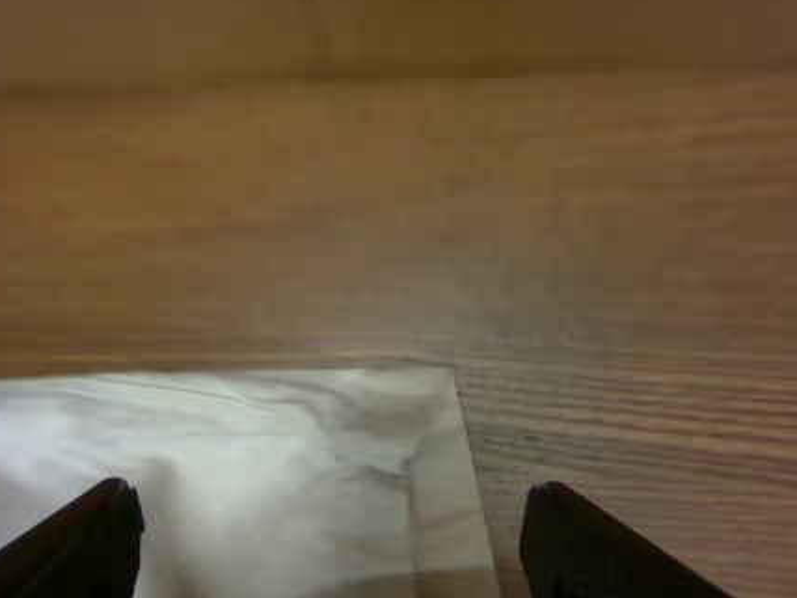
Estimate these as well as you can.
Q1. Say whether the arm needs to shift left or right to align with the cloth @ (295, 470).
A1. left

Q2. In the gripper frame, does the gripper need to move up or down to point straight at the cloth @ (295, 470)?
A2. down

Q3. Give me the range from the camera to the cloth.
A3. 23.7 cm

